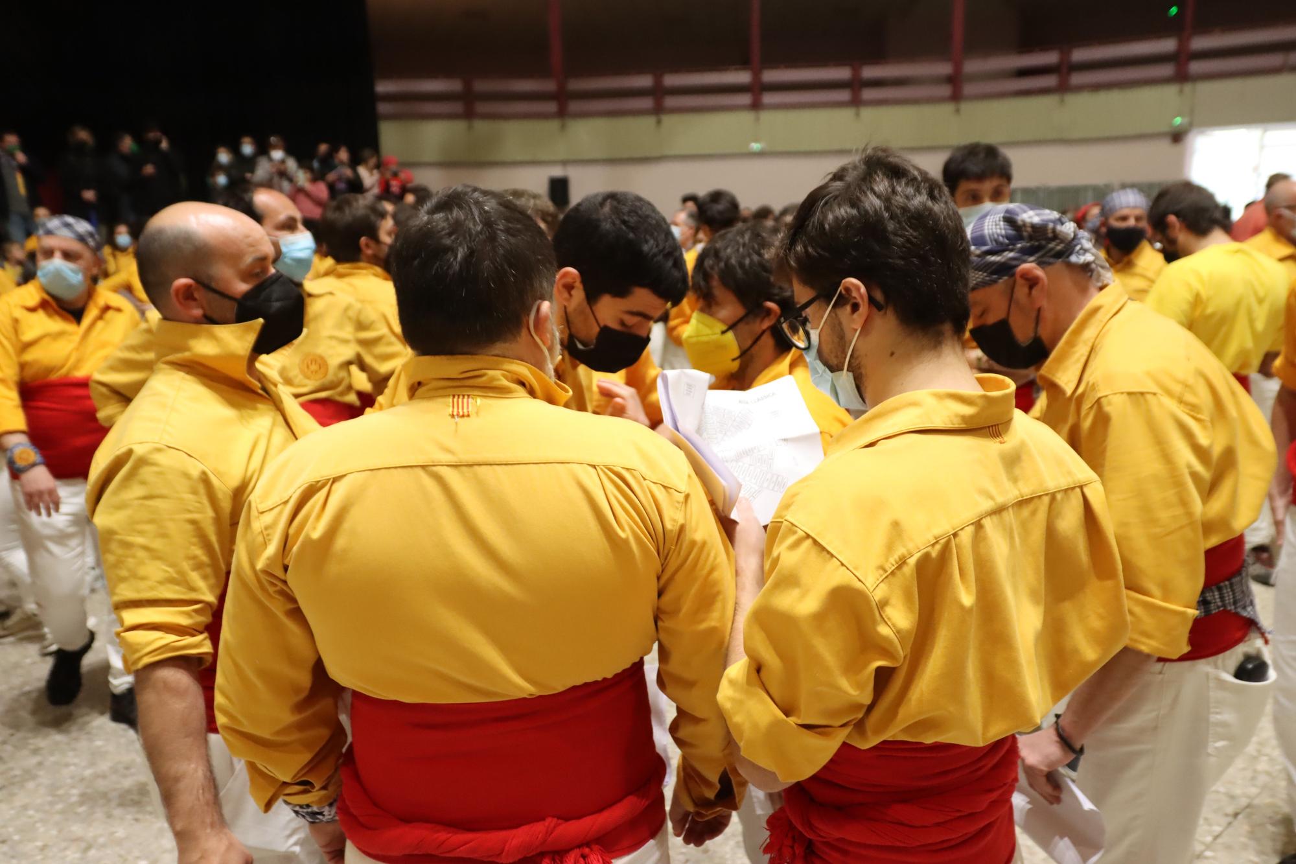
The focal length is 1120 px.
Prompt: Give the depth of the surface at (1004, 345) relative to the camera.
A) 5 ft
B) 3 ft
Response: A

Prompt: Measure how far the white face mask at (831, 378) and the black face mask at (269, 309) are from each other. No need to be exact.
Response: 3 ft

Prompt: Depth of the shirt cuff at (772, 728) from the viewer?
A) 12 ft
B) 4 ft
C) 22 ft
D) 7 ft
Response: B

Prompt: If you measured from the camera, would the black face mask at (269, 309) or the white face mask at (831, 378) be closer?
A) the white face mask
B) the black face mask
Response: A

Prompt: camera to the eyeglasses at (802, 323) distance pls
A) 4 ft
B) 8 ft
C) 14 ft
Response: A

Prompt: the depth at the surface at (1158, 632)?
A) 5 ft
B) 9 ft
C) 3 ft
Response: A

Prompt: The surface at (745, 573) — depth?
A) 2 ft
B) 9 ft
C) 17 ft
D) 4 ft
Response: D

